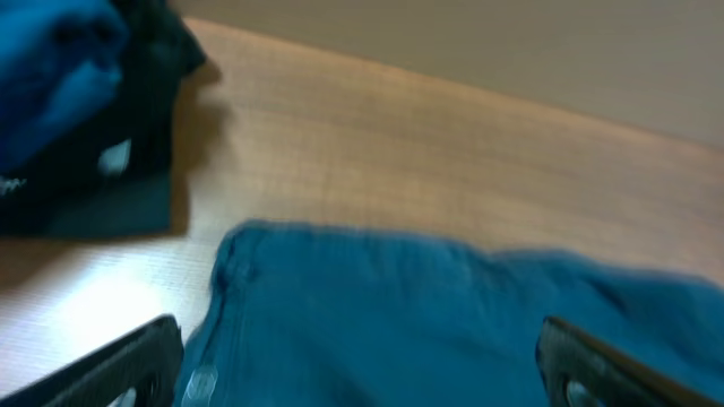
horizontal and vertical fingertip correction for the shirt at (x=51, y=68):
180 millimeters to the left, then 50 millimeters up
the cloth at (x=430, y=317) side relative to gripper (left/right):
Right
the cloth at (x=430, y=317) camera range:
290 millimeters
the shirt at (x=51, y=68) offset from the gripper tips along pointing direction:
153 millimeters
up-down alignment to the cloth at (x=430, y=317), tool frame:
135 millimeters down
